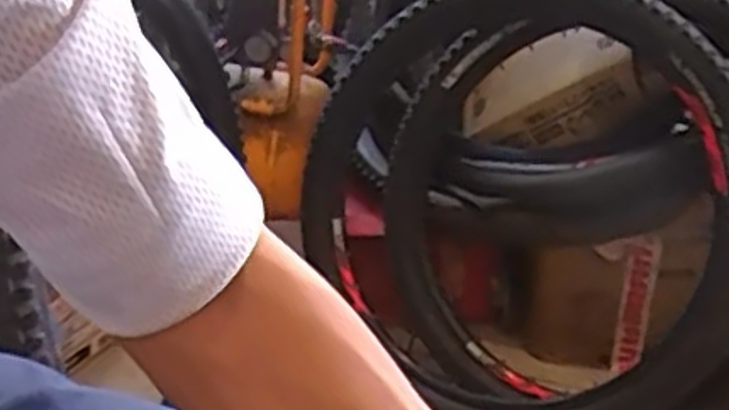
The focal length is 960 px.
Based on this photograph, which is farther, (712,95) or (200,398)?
(712,95)

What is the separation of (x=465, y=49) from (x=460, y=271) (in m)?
0.355

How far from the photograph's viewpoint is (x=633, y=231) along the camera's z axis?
55.92 inches

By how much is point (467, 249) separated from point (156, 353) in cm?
113.0

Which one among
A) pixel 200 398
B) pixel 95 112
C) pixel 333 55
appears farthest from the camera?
pixel 333 55

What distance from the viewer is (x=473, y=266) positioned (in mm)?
1521

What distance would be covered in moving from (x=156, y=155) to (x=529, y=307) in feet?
4.028

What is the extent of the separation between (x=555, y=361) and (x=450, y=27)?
0.557 metres

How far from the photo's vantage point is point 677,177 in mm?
1393

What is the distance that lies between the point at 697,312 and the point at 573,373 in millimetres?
321

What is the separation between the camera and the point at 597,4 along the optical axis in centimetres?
125.2

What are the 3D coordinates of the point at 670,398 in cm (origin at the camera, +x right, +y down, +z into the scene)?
(43.2, 27.4, 133.6)

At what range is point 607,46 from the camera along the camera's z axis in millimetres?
1375

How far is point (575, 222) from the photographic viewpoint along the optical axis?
4.699 ft

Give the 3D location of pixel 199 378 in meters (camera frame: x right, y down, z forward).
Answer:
(-0.071, 0.074, 0.409)

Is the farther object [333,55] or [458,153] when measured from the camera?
[333,55]

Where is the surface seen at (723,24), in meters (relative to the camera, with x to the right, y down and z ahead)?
(0.467, -0.235, 1.242)

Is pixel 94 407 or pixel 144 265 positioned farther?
pixel 94 407

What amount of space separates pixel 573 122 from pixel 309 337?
1102mm

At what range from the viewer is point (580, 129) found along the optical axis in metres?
1.442

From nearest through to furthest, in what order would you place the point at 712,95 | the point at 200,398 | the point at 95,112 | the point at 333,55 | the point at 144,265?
the point at 95,112 < the point at 144,265 < the point at 200,398 < the point at 712,95 < the point at 333,55

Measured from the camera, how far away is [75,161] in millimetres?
345

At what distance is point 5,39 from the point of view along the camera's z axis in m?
0.324
